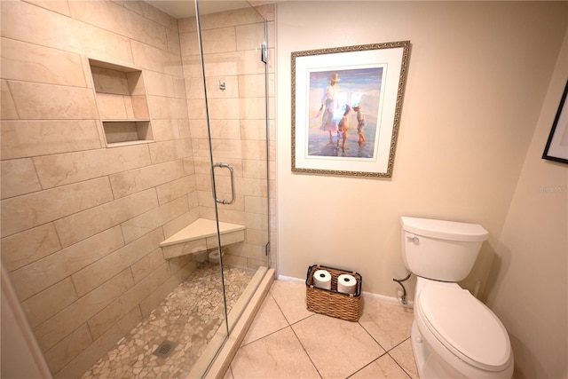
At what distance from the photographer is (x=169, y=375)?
4.29 feet

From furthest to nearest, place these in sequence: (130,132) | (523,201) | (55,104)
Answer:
1. (130,132)
2. (523,201)
3. (55,104)

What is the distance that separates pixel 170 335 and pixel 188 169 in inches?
51.4

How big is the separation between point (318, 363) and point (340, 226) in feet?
3.01

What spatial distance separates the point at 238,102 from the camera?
5.67ft

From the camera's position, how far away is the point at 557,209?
1.11 m

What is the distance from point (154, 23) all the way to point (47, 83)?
0.90 metres

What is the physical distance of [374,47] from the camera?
4.38 feet

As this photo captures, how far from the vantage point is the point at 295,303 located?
1.83 m

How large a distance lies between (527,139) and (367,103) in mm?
940

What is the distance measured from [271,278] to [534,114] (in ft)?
6.98

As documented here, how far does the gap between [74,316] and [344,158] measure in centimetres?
191

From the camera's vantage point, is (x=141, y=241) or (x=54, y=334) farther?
(x=141, y=241)

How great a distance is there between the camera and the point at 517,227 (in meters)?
1.33

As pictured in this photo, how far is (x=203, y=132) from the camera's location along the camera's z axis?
189 cm

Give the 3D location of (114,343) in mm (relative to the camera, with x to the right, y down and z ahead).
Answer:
(-1146, 1041, 1469)

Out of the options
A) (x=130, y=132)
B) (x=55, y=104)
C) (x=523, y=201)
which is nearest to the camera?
(x=55, y=104)

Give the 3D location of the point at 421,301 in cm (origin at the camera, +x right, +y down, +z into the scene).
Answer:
(79, 65, 126)

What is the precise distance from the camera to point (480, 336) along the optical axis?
3.42 feet

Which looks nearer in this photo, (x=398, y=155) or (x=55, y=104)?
(x=55, y=104)

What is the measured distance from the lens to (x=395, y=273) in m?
1.74

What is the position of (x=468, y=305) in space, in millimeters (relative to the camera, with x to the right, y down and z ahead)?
(1023, 646, 1210)
